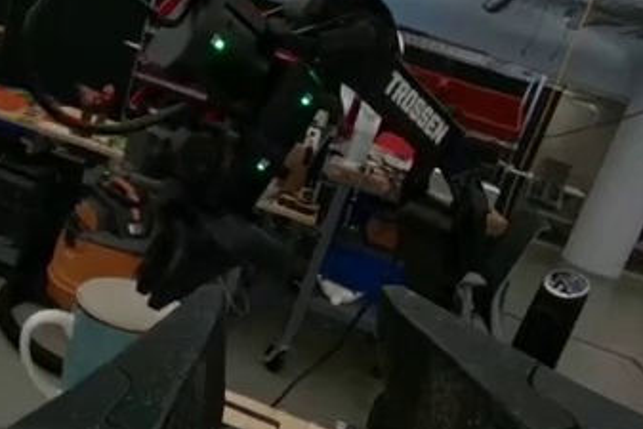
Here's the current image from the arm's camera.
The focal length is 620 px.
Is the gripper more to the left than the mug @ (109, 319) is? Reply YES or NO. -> NO.
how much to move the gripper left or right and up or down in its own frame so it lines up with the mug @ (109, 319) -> 12.7 cm left and 19.1 cm down.
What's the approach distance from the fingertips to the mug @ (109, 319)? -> Roughly 33.3 cm.
